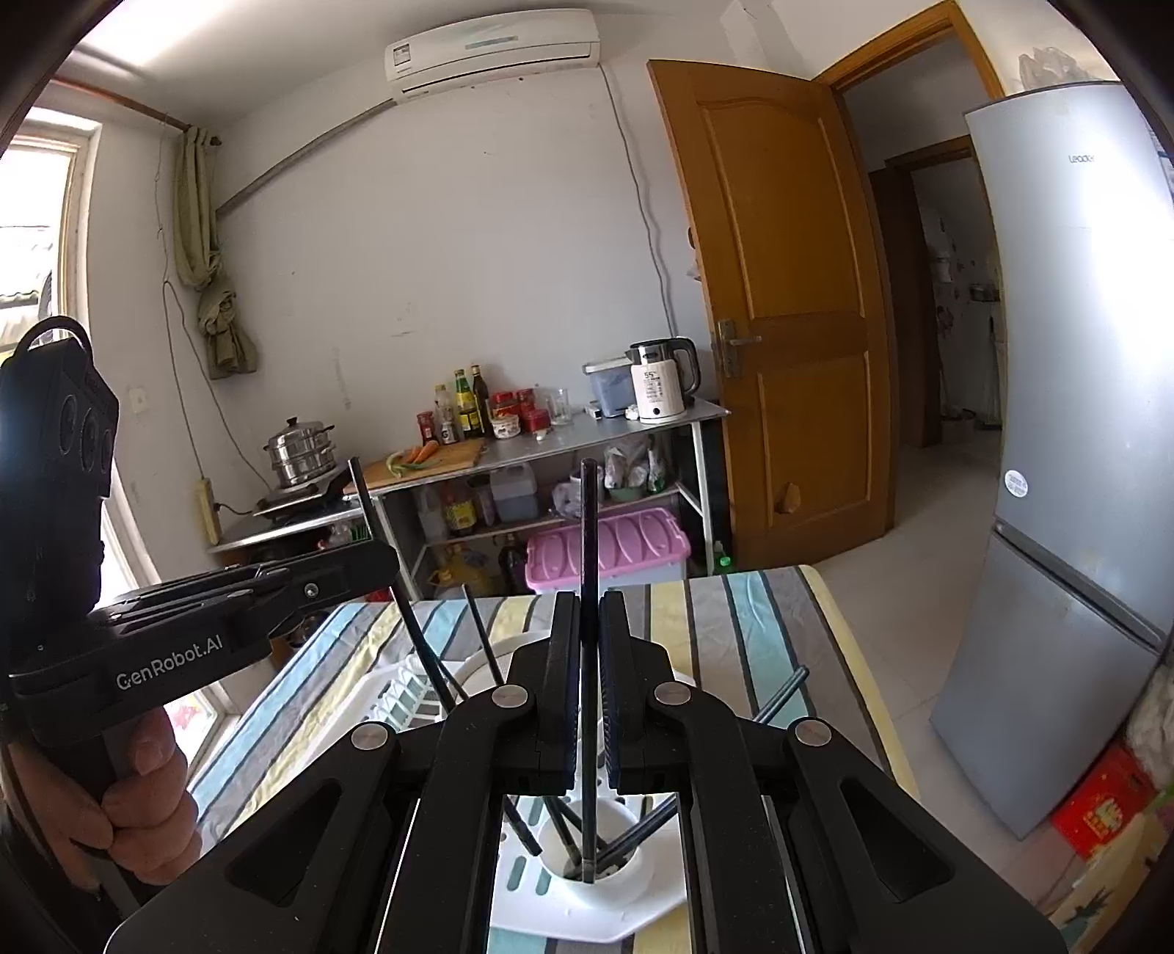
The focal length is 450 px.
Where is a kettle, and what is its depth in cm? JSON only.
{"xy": [662, 395], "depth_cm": 130.2}
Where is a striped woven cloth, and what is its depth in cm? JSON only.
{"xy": [739, 634], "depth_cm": 45.5}
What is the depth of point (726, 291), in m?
1.304
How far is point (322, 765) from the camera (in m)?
0.057
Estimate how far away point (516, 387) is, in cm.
170.4
